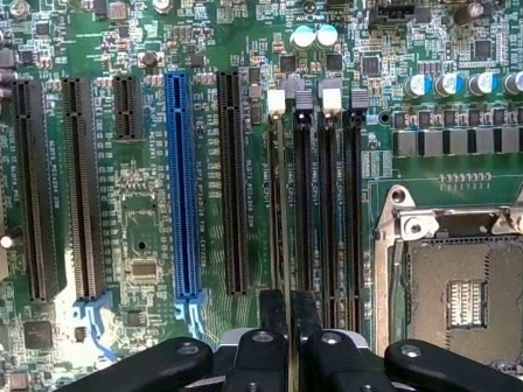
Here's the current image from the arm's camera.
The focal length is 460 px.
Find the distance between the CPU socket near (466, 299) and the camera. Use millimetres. I'd say 198mm.
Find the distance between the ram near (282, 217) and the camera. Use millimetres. I'd say 183mm.
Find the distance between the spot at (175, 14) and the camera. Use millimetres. I'd say 184mm.
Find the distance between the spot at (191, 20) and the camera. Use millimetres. I'd say 184mm.
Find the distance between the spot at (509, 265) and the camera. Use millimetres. I'd say 197mm.
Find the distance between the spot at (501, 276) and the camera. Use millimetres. I'd say 197mm.
